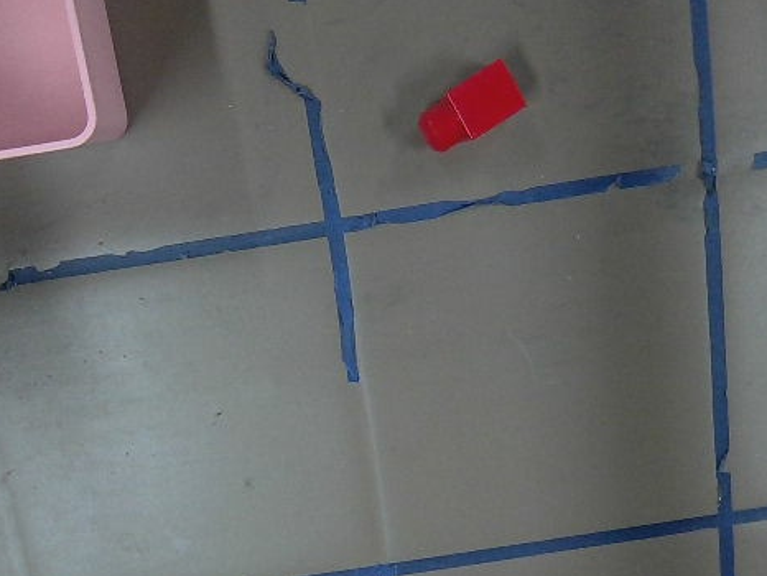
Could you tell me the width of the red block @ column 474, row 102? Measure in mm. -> 33
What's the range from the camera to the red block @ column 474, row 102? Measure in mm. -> 437
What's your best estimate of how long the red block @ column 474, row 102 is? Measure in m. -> 0.060
